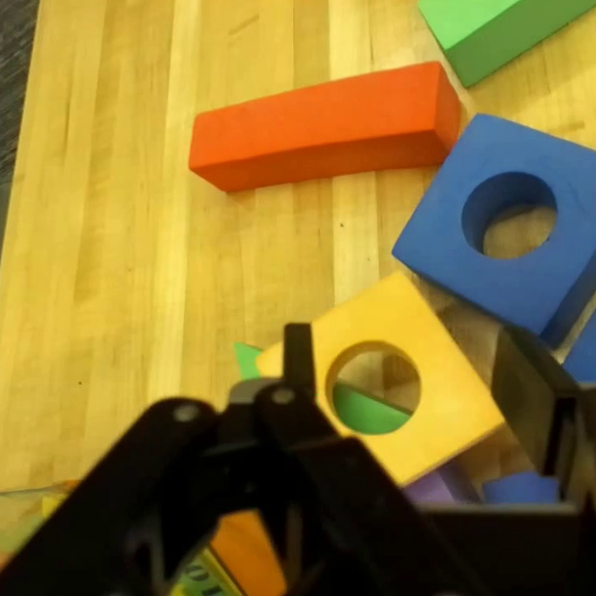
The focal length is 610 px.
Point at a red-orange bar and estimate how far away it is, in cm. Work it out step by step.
Position in the image: (314, 129)
Endpoints: (188, 159), (462, 108)
Size in the image = √((462 - 188)² + (159 - 108)²) = 279 px
Real size ≈ 15.6 cm
Distance = focal length · real size / size in the image = 610 · 15.6 / 279 = 34.1 cm
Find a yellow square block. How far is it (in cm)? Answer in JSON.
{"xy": [441, 374], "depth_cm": 23.5}
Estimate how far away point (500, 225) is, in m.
0.291
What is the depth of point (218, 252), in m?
0.385
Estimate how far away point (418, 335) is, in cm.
24.3
